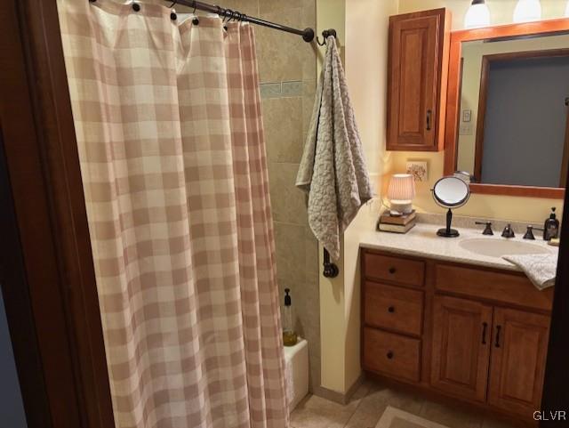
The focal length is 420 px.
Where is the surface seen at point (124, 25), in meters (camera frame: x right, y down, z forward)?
(-0.35, -0.42, 0.92)

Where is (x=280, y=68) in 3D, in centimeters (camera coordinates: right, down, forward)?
(-2, -71, 204)

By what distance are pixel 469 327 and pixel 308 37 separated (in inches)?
62.1

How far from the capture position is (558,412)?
1.79 feet

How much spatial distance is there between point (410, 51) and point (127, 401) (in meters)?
2.12

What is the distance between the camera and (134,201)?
3.25 ft

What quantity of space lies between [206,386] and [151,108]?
0.80 m

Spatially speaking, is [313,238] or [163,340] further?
[313,238]

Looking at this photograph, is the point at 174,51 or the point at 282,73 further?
the point at 282,73

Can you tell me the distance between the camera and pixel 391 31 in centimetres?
227

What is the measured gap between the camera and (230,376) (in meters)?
1.24

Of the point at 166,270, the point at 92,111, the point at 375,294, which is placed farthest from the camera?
the point at 375,294

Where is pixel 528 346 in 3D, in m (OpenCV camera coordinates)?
(1.11, 0.60, 1.89)

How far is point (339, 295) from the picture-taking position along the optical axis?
2121 millimetres

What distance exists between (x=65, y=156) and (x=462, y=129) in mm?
2229

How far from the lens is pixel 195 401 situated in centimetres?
112

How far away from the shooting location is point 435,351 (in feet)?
7.04

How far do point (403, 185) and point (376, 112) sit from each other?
452 millimetres

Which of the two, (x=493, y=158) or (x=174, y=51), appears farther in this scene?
(x=493, y=158)

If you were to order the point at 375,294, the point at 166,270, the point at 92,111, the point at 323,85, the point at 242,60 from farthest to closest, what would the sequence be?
the point at 375,294 → the point at 323,85 → the point at 242,60 → the point at 166,270 → the point at 92,111

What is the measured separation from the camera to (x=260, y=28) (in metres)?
2.05

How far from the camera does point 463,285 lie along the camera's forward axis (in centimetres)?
200

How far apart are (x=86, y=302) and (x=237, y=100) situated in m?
0.75
